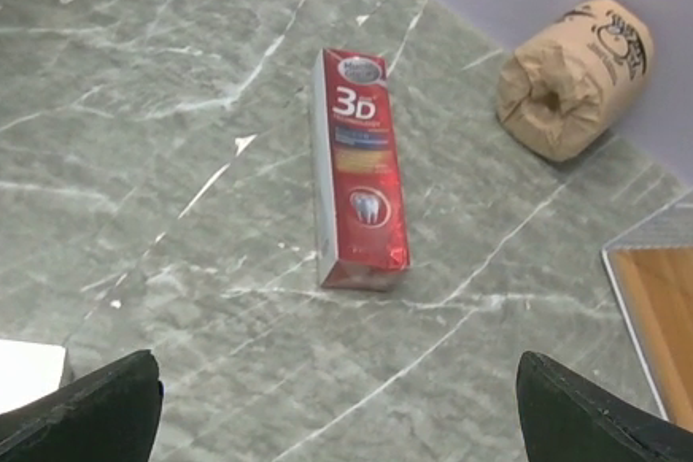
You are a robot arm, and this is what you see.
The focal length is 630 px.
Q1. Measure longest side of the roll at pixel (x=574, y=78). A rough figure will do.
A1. That's around 147 mm.

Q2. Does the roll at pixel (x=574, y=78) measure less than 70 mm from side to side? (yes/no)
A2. no

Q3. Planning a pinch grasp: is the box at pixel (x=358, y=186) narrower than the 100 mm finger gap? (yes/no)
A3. yes

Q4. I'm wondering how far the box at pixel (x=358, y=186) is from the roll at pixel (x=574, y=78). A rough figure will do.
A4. Roughly 207 mm.

